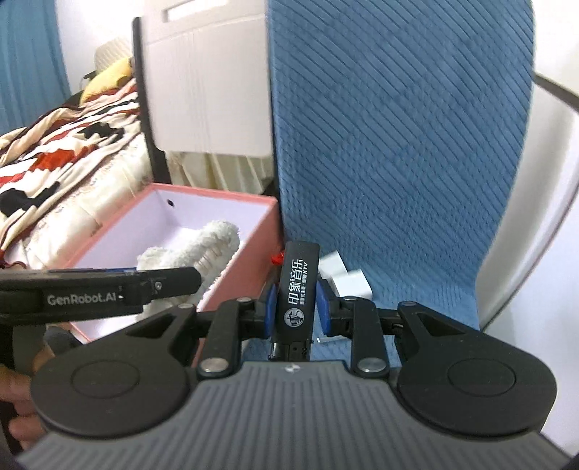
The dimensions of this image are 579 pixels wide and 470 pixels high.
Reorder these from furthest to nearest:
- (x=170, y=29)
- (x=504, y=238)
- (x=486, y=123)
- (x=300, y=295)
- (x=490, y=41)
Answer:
(x=504, y=238), (x=170, y=29), (x=486, y=123), (x=490, y=41), (x=300, y=295)

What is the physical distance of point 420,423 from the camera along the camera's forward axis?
36 millimetres

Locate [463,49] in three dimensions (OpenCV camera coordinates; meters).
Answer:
(0.201, -0.210, 0.226)

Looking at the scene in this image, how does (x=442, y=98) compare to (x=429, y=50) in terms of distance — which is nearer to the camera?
(x=429, y=50)

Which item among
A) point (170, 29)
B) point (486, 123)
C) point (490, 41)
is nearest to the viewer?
point (490, 41)

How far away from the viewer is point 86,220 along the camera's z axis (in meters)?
0.425

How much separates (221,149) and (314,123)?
0.201m

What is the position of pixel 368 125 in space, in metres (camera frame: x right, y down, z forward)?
(0.093, -0.126, 0.322)

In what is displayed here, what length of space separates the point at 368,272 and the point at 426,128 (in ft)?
0.846

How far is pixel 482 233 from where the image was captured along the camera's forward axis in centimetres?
34.4

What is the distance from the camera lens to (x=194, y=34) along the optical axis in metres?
0.348

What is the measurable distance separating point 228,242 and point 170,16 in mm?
459

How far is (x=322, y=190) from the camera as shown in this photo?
1.299ft

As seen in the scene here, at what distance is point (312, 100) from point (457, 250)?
31.9cm

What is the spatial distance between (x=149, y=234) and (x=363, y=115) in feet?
1.651

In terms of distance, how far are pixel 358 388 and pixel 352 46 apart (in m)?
0.337

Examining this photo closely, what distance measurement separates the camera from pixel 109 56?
4.783 feet

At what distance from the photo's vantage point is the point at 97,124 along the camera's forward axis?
68.4cm

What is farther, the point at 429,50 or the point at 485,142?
the point at 485,142

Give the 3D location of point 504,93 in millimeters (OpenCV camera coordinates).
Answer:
(264, -164, 232)

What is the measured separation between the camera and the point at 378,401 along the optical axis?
0.144 ft

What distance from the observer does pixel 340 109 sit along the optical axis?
0.319m
